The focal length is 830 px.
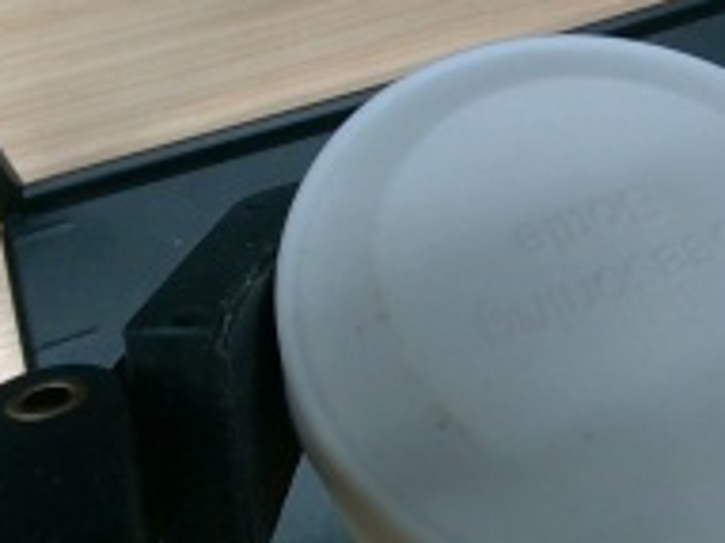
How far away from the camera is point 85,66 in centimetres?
30.7

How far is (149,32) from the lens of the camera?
0.314m

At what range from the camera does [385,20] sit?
0.310 metres

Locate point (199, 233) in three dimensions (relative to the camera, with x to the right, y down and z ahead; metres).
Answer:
(-0.046, -0.011, 0.248)

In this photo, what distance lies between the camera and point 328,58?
0.987 ft

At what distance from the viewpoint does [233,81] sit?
0.977ft

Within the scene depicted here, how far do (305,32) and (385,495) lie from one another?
10.60 inches

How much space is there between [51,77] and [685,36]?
224 millimetres

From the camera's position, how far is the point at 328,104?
26.6 cm

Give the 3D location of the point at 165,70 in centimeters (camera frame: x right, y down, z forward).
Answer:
(-6.8, -7.1, 30.3)

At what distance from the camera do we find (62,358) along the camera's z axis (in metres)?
0.230

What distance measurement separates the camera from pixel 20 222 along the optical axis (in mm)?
253

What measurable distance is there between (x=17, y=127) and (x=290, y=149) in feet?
0.313

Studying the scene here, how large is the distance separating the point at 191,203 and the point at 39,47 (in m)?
0.105

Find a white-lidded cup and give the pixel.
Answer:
(594, 351)
